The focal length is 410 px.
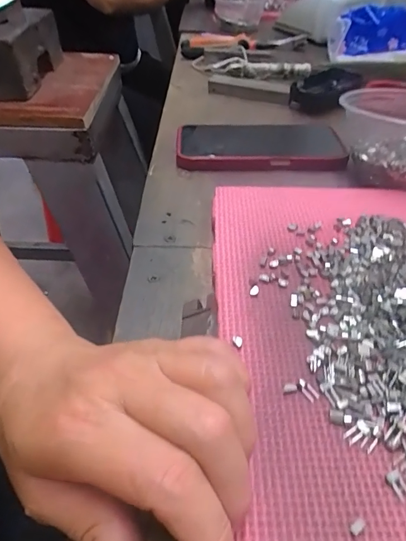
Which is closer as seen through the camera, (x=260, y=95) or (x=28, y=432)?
(x=28, y=432)

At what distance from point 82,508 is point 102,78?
2.264 ft

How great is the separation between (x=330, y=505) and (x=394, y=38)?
685mm

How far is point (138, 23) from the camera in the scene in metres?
1.437

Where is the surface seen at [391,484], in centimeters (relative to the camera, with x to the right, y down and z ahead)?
(7.9, 9.0, 16.7)

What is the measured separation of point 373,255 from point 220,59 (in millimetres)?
458

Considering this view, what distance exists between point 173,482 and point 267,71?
0.592m

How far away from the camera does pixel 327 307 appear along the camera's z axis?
23.8cm

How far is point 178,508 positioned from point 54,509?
0.058 meters

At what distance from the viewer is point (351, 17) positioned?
0.609 m

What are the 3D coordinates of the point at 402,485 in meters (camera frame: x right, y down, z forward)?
(0.084, 0.091, 0.167)

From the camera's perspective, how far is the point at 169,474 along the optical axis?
12.5 cm

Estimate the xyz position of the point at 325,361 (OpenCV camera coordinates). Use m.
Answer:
(0.065, 0.048, 0.211)

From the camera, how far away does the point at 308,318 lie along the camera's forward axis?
234 millimetres

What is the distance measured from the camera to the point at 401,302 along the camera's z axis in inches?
9.18

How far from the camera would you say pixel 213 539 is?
0.124 meters

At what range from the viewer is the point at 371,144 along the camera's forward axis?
371 millimetres

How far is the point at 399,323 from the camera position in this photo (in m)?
0.223

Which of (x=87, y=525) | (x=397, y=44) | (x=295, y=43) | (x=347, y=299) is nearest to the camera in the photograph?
(x=87, y=525)

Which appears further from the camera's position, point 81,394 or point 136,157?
point 136,157

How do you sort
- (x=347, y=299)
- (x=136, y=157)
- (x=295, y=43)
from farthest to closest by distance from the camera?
(x=136, y=157)
(x=295, y=43)
(x=347, y=299)

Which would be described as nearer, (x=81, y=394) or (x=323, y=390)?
(x=81, y=394)

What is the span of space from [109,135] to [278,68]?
413mm
